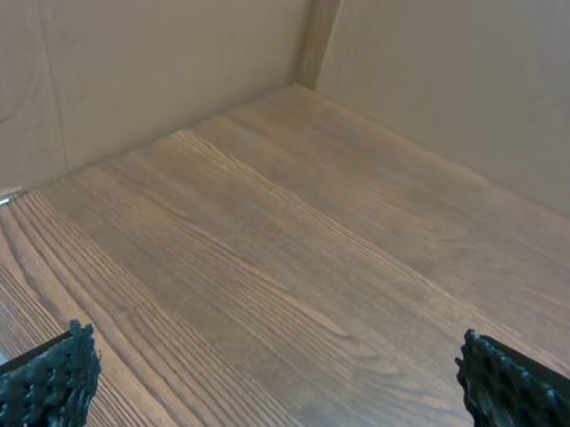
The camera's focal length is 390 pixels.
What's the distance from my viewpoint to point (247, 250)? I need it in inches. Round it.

21 in

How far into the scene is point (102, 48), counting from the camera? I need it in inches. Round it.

21 in

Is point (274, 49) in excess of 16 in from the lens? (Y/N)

Y

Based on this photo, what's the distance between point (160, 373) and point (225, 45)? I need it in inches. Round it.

23 in

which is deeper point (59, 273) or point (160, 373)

point (59, 273)

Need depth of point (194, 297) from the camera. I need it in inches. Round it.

18 in

